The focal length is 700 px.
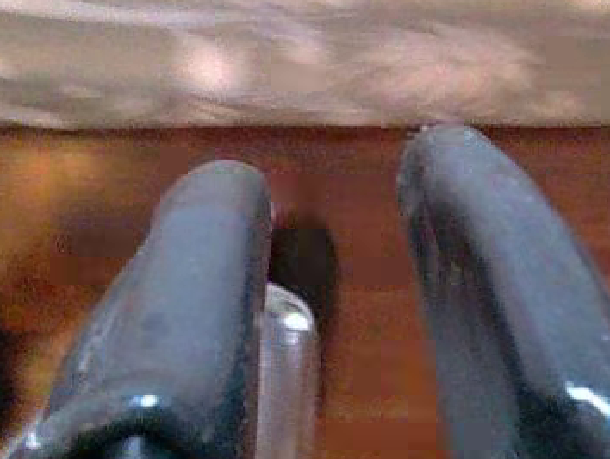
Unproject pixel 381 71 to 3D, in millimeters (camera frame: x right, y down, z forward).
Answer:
(41, -84, 366)

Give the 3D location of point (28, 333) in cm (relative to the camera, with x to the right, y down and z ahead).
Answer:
(-28.2, 10.6, 69.6)

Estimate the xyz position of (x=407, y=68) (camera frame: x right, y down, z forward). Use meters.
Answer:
(0.054, -0.085, 0.365)

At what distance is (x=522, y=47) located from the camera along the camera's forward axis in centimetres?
33.1

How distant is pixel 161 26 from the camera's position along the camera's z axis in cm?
30.6

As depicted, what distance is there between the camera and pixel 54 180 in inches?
26.93

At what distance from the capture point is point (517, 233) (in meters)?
0.07

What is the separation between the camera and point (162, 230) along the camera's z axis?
0.07 metres

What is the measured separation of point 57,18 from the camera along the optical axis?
11.65 inches

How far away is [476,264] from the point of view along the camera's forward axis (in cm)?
6.9

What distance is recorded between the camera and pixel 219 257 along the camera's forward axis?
69 millimetres

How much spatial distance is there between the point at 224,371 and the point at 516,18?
28.1cm

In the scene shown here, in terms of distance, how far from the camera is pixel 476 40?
0.33 m
